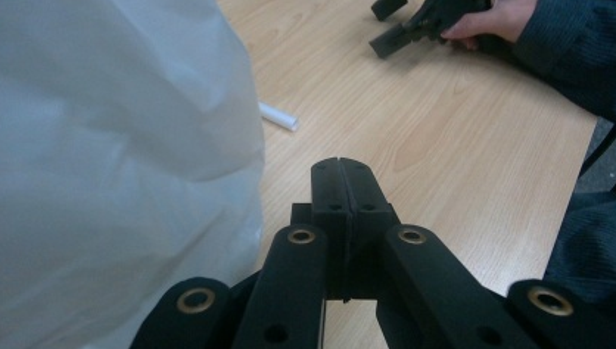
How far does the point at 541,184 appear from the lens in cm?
26.8

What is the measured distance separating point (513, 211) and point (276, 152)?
0.656 feet

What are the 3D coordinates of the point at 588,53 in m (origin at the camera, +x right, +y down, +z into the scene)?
(0.263, -0.113, 0.298)

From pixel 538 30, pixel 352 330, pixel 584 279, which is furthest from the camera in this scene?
pixel 538 30

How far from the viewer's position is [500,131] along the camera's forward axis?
303 millimetres

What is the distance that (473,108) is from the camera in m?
0.321

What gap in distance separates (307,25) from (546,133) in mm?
290

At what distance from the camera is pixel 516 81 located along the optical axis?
13.69 inches

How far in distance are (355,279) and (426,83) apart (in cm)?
30.8

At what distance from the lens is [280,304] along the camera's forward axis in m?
0.055

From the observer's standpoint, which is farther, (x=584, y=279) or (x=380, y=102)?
(x=380, y=102)

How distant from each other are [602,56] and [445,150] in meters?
0.171

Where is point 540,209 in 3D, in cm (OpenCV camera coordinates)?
(18.6, 2.8, 25.4)

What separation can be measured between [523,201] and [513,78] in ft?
0.543

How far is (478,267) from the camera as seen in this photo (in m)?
0.226

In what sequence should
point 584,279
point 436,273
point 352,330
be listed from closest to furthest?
point 436,273, point 352,330, point 584,279

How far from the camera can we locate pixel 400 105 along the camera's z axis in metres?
0.321

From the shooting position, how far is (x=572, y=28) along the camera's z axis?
0.298m

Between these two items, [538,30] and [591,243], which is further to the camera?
[538,30]

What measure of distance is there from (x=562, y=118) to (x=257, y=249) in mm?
322

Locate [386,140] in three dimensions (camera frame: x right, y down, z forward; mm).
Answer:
(72, -31, 294)

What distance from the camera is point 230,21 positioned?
405mm

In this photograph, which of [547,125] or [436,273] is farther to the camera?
[547,125]
